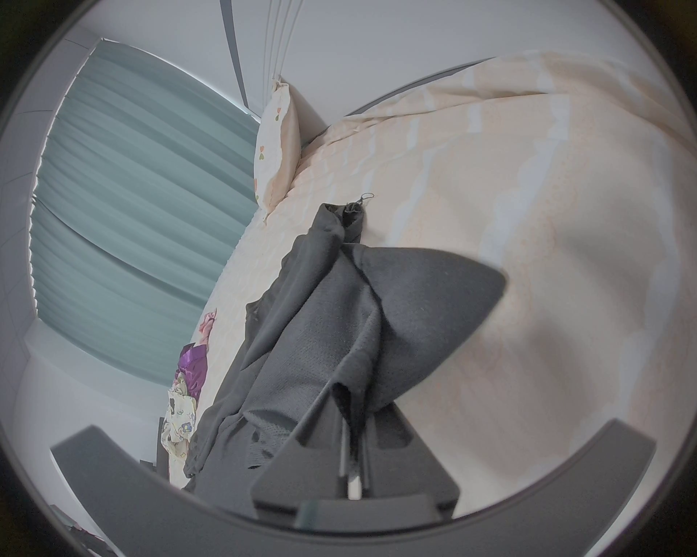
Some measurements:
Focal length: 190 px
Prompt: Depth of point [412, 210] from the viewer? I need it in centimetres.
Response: about 12.6 centimetres

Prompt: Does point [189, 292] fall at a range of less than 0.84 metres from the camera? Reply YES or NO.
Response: NO

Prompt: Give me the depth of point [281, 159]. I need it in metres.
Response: about 0.460 metres

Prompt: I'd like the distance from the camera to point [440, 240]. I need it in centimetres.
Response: about 10.2 centimetres

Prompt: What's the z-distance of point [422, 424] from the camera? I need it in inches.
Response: about 2.6 inches

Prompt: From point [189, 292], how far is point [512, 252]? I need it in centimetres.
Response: about 202.8 centimetres

